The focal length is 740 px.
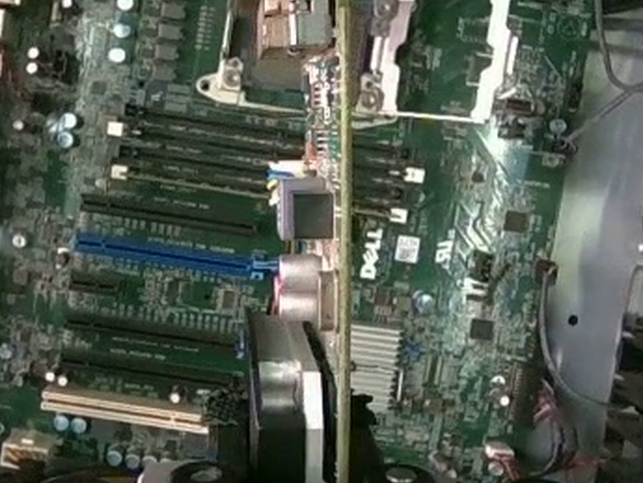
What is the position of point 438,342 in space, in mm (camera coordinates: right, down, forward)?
(60, 52, 393)

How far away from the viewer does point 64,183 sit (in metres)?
0.36

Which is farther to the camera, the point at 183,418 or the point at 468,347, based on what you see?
the point at 468,347

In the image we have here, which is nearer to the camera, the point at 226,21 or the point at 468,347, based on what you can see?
the point at 226,21

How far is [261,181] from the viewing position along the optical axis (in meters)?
0.37

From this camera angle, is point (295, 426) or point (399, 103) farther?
point (399, 103)

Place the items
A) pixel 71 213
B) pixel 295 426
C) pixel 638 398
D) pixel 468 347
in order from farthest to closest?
1. pixel 468 347
2. pixel 71 213
3. pixel 638 398
4. pixel 295 426

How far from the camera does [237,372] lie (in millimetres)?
379

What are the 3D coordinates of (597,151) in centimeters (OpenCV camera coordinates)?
(14.6, -4.8, 40.5)

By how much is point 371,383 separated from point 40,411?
17.3 centimetres

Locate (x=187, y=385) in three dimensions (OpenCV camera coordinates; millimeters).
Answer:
(-70, 74, 380)

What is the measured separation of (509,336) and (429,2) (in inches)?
6.98

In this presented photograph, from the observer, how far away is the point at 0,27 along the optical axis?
322 millimetres

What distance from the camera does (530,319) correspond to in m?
0.40

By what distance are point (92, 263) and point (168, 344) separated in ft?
0.19

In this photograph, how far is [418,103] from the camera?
14.89 inches

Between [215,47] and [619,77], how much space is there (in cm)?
21.4

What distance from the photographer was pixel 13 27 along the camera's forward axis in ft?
1.11

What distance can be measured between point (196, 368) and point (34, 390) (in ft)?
0.28

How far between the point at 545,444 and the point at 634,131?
174 millimetres

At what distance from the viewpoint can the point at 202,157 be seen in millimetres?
367

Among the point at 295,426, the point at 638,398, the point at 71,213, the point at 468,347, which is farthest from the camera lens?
the point at 468,347

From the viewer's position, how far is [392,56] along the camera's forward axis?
364 millimetres
